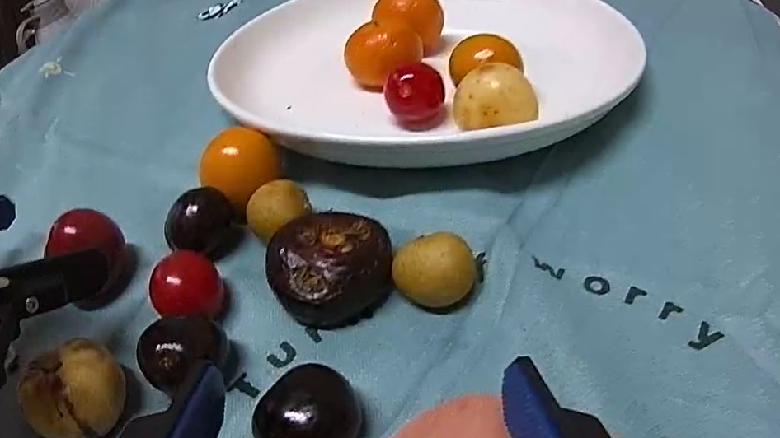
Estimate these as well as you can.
How much distance separates the camera from the brownish fruit at (71,393)? In centimeters, please. 13.8 cm.
open gripper how much for the dark passion fruit at (329,269)? In centimeters, please. 4.3 cm.
Which of these is closer to the viewer: the white plate at (580,30) or the dark plum at (306,419)? The dark plum.
What's the camera's distance to the dark passion fruit at (329,269)? In centimeters, please. 16.7 cm.
